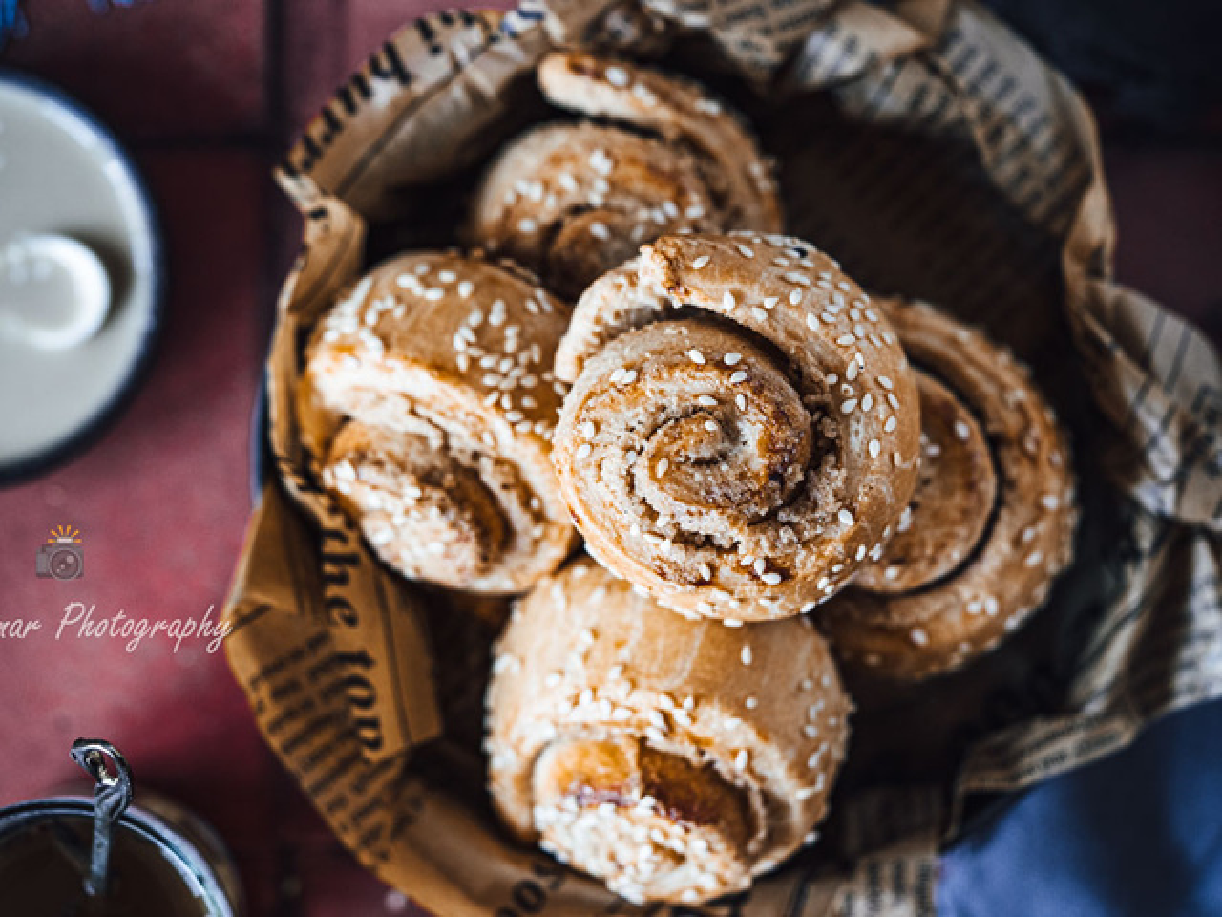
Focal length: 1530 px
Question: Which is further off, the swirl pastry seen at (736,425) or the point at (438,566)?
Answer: The point at (438,566)

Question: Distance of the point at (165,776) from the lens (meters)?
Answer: 0.365 meters

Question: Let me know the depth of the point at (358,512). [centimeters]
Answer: 31.3 centimeters

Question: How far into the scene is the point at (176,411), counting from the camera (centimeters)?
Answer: 36.7 centimeters

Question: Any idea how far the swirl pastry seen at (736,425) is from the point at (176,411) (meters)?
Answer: 0.161 meters

